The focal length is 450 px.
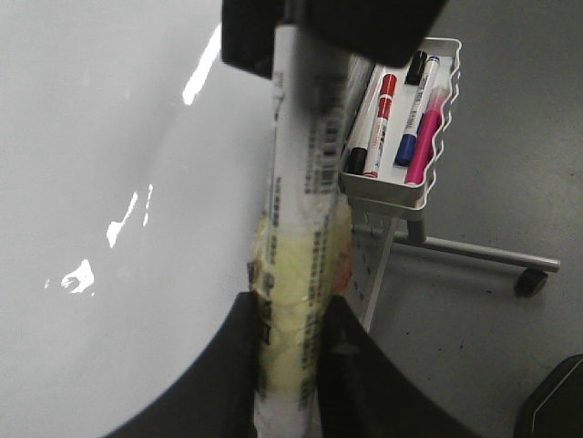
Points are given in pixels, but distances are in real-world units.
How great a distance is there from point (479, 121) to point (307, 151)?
128.3cm

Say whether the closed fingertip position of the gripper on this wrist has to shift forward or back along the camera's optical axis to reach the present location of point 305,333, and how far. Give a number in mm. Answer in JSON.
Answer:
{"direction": "back", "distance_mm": 18}

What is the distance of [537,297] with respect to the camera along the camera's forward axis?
3.317 feet

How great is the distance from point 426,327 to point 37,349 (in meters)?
0.974

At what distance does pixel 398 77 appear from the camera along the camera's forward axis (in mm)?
492

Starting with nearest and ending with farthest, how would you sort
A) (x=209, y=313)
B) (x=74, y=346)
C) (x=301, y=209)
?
(x=301, y=209) → (x=74, y=346) → (x=209, y=313)

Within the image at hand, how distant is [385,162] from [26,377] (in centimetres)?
34.6

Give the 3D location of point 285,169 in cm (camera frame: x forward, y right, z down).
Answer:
(8.9, -0.1, -0.6)

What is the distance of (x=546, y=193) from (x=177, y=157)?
1110 mm

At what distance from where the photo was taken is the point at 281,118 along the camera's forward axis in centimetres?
8.7

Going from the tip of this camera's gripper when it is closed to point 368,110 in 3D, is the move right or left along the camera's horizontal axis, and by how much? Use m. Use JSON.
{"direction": "right", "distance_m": 0.082}

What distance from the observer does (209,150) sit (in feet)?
0.783

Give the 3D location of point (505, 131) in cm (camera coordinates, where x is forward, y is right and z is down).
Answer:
(121.5, 57.2, -18.5)

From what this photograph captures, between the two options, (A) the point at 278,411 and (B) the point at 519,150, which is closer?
(A) the point at 278,411

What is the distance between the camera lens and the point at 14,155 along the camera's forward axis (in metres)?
0.194

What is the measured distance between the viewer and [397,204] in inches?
17.29

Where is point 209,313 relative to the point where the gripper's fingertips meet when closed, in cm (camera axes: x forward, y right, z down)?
(11.0, -4.1, 2.3)

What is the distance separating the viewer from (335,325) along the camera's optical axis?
3.79 inches

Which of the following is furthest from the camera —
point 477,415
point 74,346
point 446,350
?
point 446,350

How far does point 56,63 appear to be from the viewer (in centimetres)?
20.7

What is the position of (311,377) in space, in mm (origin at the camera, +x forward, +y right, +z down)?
(103, 5, 40)

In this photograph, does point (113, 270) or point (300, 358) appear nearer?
point (300, 358)

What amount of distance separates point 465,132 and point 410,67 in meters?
0.822

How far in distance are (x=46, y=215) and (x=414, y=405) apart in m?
0.185

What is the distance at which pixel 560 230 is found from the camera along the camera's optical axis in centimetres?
105.9

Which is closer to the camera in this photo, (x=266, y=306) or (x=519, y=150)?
(x=266, y=306)

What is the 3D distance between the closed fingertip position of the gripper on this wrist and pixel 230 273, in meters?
0.120
